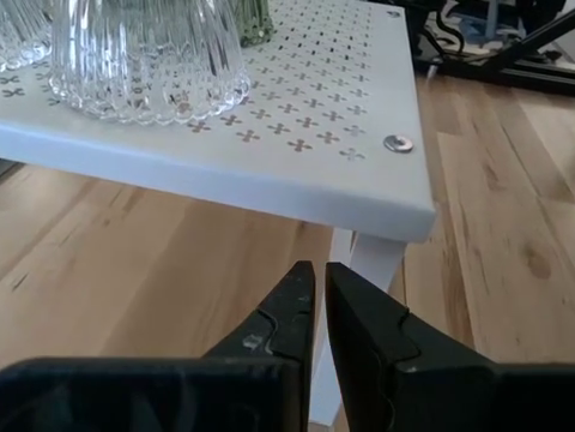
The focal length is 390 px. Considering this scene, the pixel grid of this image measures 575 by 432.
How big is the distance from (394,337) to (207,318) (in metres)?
0.199

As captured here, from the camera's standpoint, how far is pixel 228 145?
0.116 meters

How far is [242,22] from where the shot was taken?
18.4 cm

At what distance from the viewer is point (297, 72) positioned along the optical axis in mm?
165

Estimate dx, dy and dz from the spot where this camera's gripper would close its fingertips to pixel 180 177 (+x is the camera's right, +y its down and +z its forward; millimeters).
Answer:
(-40, -31, 2)

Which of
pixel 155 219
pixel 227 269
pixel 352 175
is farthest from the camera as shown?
pixel 155 219

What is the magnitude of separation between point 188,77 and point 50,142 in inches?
1.79

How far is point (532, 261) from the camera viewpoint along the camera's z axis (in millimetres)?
317

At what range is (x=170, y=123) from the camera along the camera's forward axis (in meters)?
0.122

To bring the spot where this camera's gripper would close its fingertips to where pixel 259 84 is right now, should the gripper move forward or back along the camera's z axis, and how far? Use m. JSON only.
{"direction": "forward", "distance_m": 0.042}

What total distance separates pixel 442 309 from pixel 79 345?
0.234 metres

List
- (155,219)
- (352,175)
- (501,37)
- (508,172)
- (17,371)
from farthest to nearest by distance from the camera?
(501,37), (508,172), (155,219), (352,175), (17,371)

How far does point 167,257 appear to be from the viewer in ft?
0.917

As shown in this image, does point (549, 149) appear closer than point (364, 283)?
No

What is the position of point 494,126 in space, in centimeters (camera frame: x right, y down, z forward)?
(26.7, -11.6, 50.2)

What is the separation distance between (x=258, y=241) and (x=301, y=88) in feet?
0.546

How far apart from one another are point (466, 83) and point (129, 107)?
617mm

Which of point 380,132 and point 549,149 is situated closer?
point 380,132

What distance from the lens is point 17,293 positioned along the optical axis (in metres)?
0.244

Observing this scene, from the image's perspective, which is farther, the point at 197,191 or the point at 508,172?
the point at 508,172

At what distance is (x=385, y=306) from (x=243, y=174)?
0.054 meters

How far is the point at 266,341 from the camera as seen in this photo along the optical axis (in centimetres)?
6.3

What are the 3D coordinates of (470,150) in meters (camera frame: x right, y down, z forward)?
(0.210, -0.075, 0.446)

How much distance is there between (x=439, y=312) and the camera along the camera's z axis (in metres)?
0.268

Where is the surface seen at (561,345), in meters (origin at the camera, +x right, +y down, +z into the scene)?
(0.183, 0.086, 0.257)

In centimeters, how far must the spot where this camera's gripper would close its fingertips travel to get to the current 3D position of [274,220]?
21.3

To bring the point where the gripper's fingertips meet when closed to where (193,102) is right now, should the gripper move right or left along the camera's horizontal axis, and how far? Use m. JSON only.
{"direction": "left", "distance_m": 0.040}
